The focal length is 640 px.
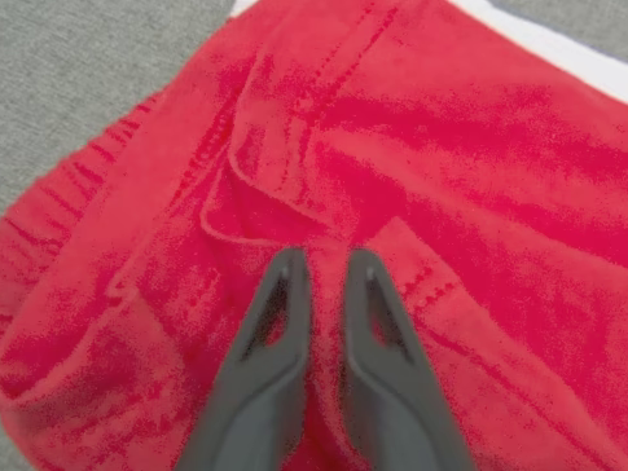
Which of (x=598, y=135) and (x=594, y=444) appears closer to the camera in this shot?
(x=594, y=444)

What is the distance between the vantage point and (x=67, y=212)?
117 millimetres

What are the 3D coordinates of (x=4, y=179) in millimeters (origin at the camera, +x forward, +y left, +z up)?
(161, 78, 14)

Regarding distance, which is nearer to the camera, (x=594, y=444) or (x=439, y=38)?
(x=594, y=444)

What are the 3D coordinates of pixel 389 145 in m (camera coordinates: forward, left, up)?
(0.134, -0.016, 0.019)

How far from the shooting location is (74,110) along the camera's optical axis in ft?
0.567

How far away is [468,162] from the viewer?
0.136m

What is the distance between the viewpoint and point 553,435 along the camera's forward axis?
97 mm

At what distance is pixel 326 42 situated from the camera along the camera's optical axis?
13.6 cm

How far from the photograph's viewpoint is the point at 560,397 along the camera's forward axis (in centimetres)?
9.9

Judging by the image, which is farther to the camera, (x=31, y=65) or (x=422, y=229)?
(x=31, y=65)

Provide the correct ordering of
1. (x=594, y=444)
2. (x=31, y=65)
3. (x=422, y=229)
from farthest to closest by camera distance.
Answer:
1. (x=31, y=65)
2. (x=422, y=229)
3. (x=594, y=444)

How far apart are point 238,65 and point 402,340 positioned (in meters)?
0.074

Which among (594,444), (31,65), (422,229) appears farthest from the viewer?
(31,65)

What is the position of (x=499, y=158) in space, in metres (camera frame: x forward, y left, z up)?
(0.137, -0.040, 0.017)

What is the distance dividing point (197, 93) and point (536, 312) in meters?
0.079

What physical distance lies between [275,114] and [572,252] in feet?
0.214

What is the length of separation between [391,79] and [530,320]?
5.8 centimetres

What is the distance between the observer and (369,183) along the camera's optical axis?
0.126m

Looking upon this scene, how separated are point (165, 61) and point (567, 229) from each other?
0.119 metres

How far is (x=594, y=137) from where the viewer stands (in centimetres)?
13.6

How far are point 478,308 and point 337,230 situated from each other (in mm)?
29

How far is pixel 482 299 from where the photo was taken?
11.8cm
